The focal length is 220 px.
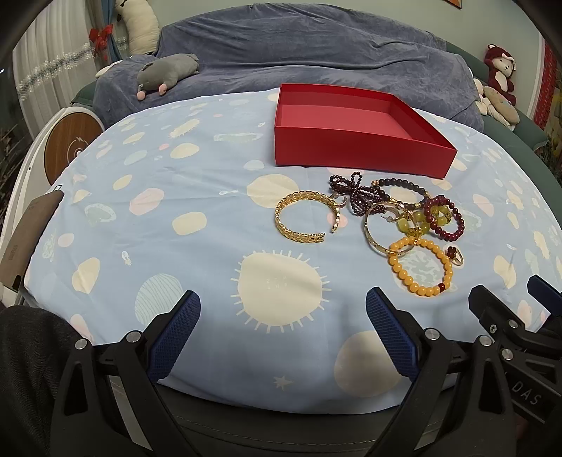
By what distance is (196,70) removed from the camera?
40.30 inches

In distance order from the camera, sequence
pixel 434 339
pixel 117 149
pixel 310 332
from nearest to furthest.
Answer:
pixel 434 339, pixel 310 332, pixel 117 149

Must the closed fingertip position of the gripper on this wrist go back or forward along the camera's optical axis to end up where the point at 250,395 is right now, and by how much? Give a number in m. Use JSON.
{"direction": "back", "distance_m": 0.028}

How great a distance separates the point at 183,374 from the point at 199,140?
1.014ft

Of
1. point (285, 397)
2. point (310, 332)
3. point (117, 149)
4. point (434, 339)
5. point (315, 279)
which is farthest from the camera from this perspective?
point (117, 149)

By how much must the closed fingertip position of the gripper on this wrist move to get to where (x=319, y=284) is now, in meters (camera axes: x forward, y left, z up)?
(0.022, -0.028, -0.006)

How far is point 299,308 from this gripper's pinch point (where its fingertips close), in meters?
0.026

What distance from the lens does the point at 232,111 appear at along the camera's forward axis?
38.4 cm

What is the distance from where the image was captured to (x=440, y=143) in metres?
0.233

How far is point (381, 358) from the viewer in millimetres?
113

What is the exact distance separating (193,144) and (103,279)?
23.1 centimetres

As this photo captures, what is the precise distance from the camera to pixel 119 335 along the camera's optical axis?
0.120 m

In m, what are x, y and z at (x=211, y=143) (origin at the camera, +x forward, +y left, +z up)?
(0.292, 0.103, 0.126)

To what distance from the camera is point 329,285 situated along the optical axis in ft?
0.498

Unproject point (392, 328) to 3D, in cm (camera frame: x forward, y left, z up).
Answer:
(7.9, -4.9, -4.4)

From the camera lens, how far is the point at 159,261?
16.6 centimetres

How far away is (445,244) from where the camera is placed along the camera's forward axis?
0.170m

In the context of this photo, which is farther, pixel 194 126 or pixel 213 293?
pixel 194 126

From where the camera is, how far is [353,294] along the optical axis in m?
0.146

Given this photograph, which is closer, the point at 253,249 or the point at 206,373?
the point at 206,373

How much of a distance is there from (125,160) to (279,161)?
0.274 meters

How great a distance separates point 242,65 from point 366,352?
4.697ft

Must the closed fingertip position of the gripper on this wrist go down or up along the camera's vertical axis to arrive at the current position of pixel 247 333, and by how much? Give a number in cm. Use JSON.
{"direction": "down", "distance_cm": 3.5}

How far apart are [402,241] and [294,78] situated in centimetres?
92.6

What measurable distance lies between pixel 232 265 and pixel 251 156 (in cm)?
15.5

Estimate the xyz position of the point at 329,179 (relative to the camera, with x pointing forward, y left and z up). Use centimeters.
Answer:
(22.2, -5.1, 5.2)

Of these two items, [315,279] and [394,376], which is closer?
[394,376]
